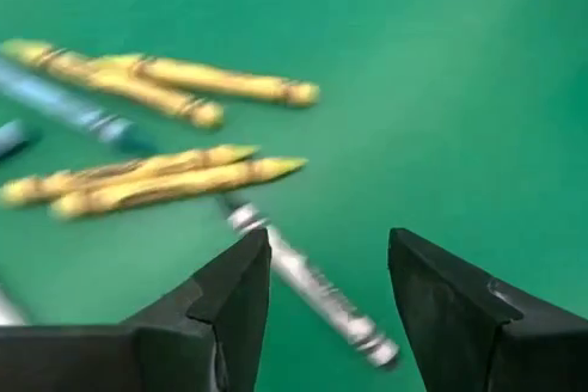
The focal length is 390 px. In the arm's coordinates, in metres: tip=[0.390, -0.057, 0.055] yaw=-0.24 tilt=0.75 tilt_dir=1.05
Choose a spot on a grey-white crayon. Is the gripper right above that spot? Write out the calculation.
Grey-white crayon: at (313, 285)
Where the gripper would land: (290, 270)
Offset right in the picture ≈ 0.010 m
Offset up in the picture ≈ -0.005 m
Picture right, in the arm's axes = (cos(yaw), sin(yaw)) = (cos(-0.24), sin(-0.24)) = (0.971, -0.238)
Picture up, in the arm's axes = (-sin(yaw), cos(yaw)) = (0.238, 0.971)
Move = offset right × picture right + offset up × picture up = 0.010 × (0.971, -0.238) + (-0.005) × (0.238, 0.971) = (0.009, -0.007) m
New position = tip + move = (0.390, -0.057) + (0.009, -0.007) = (0.399, -0.064) m
Distance to move = √(0.009² + (-0.007)²) = 0.011 m
Lined up (within 0.02 m)? 0.011 < 0.02, so yes
